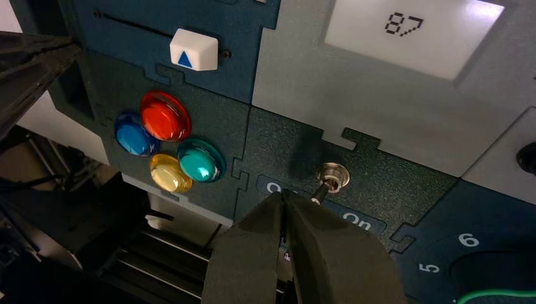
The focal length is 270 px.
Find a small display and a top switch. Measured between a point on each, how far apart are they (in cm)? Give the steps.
Small display: at (423, 35), depth: about 9.3 cm
Top switch: at (192, 47), depth: about 11.2 cm
Gap in the image plane: about 8.6 cm
Depth gap = 11.2 - 9.3 = 1.9 cm
Straight-line distance = sqrt(gap in the image plane^2 + depth gap^2) = sqrt(8.6^2 + 1.9^2) = 8.8 cm
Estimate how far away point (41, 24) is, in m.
0.152
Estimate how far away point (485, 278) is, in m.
0.128
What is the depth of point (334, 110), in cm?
12.1
